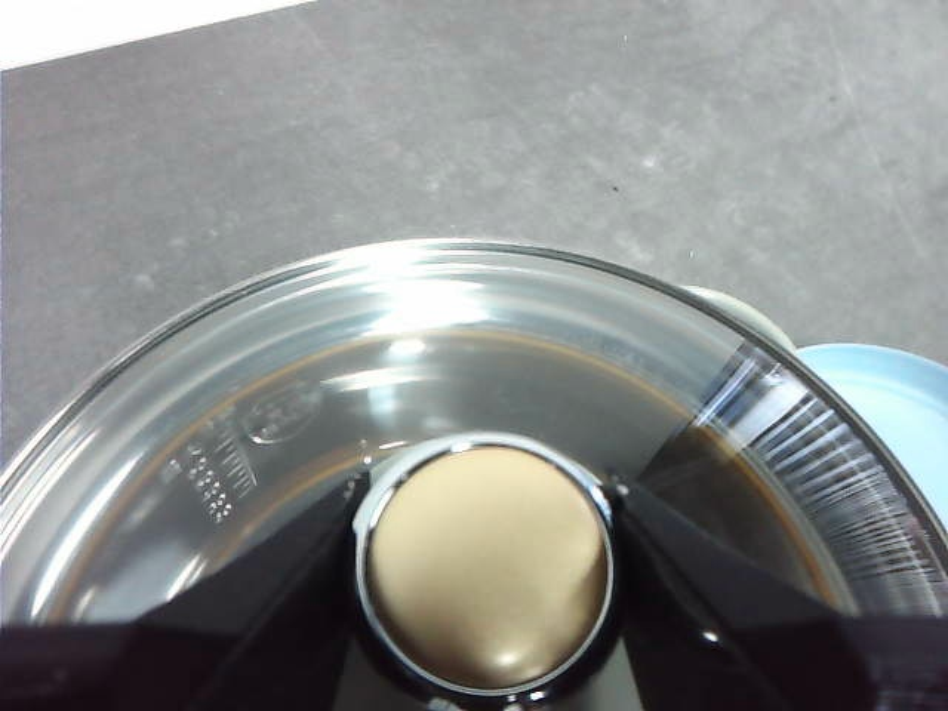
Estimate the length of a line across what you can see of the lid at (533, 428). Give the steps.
Physical size ≈ 20.4 cm
Edges: (37, 434), (863, 425)
Size in pixels = √((863 - 37)² + (434 - 425)²) = 826 px
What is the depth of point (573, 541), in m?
0.100
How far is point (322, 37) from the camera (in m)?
0.519
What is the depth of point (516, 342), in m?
0.188
